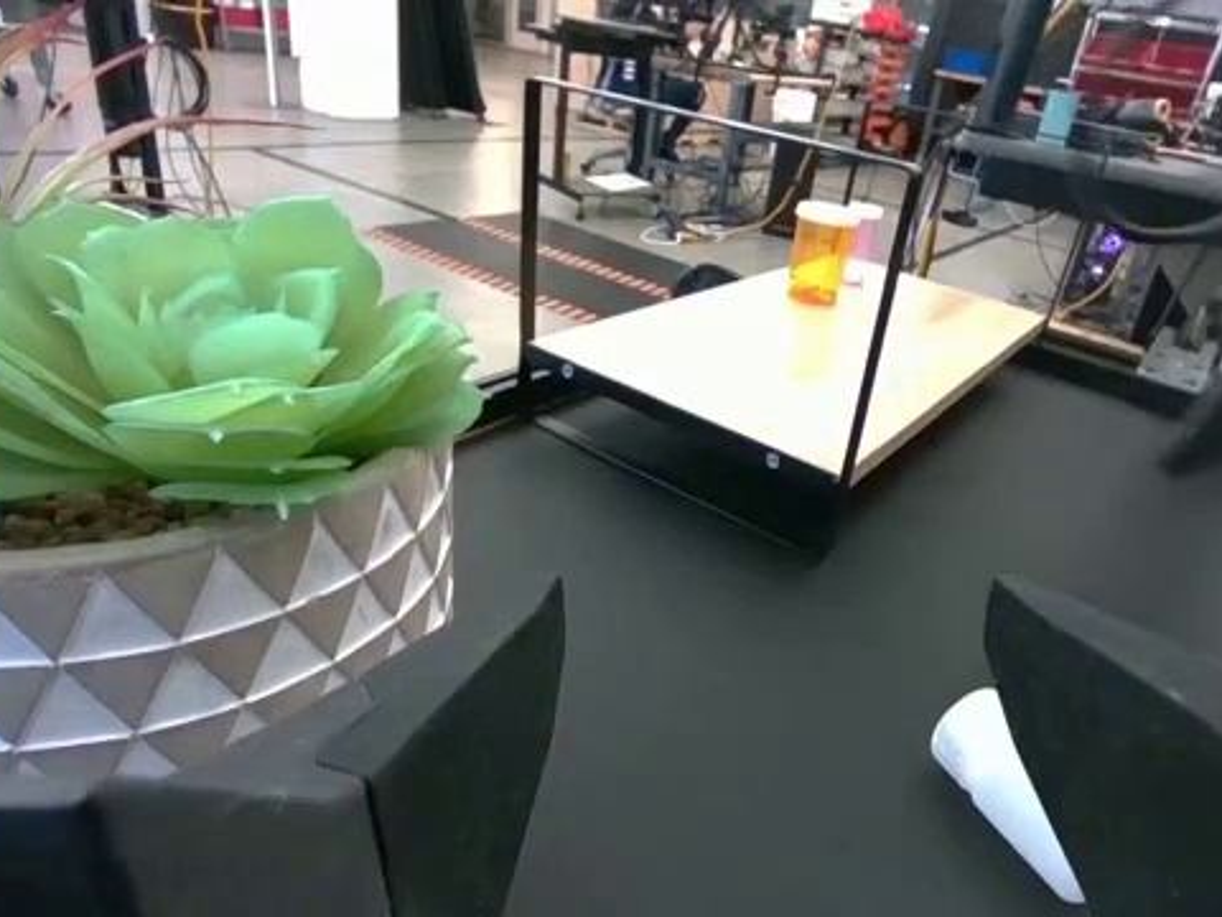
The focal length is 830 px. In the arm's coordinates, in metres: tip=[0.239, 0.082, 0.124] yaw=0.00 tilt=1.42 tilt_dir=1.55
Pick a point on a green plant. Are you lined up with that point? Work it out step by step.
Green plant: pixel (164, 510)
Where the gripper would land if lowered straight down: below the picture
Offset right in the picture ≈ -0.096 m
Offset up in the picture ≈ 0.024 m
Picture right, in the arm's axes = (cos(yaw), sin(yaw)) = (cos(0.00), sin(0.00)) = (1.000, 0.000)
Picture up, in the arm's axes = (-sin(yaw), cos(yaw)) = (0.000, 1.000)
Move = offset right × picture right + offset up × picture up = -0.096 × (1.000, 0.000) + 0.024 × (0.000, 1.000) = (-0.096, 0.024) m
New position = tip + move = (0.239, 0.082) + (-0.096, 0.024) = (0.143, 0.106) m
Length of the move = √((-0.096)² + 0.024²) = 0.099 m
Lined up (within 0.02 m)? 0.099 ≥ 0.02, so no
